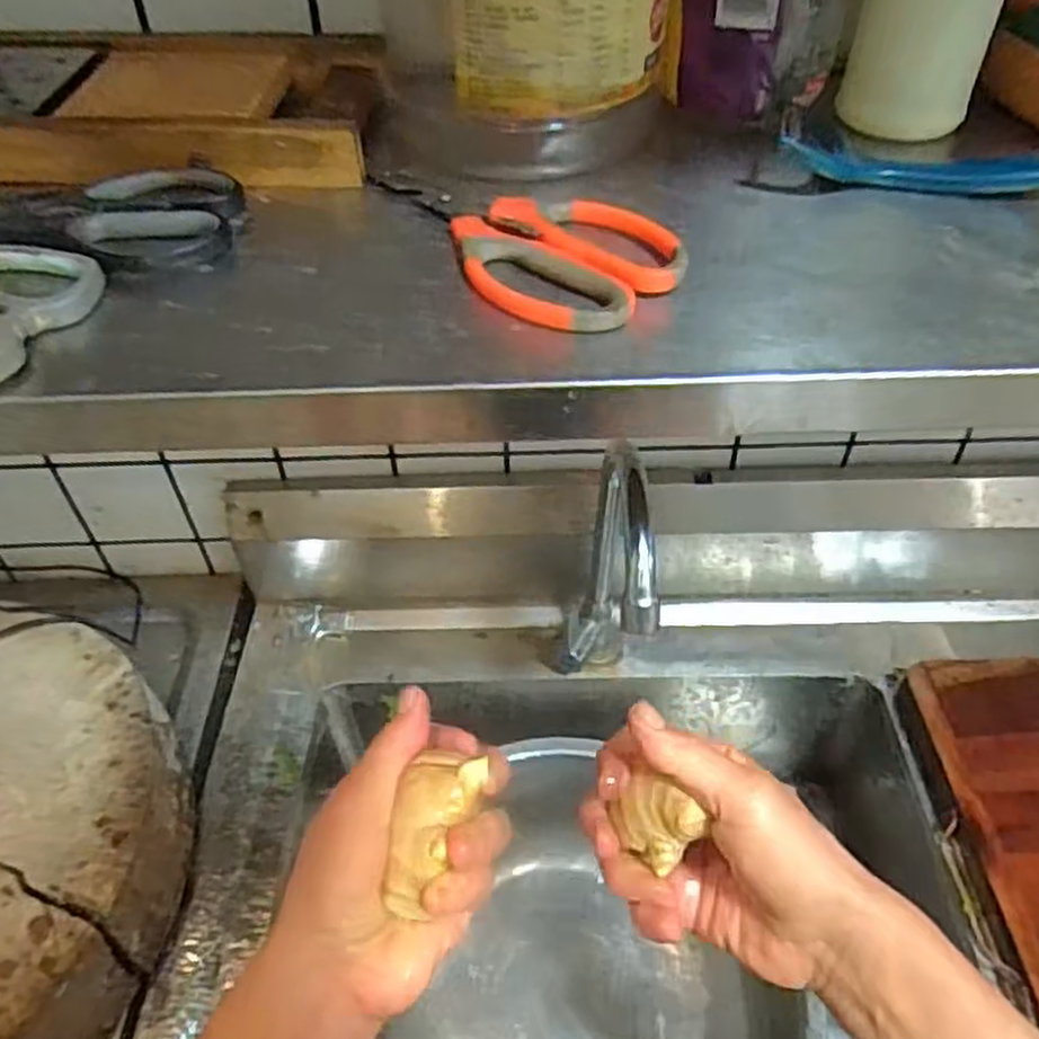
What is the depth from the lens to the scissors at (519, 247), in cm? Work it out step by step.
Opposite edges: (375, 179), (684, 273)
True size across the line of sight: about 14.1 cm
Size in pixels = sqrt((684 - 375)^2 + (273 - 179)^2) = 323 px
Focal length: about 820 px
Depth = focal length * true size / size in pixels = 820 * 14.1 / 323 = 35.8 cm
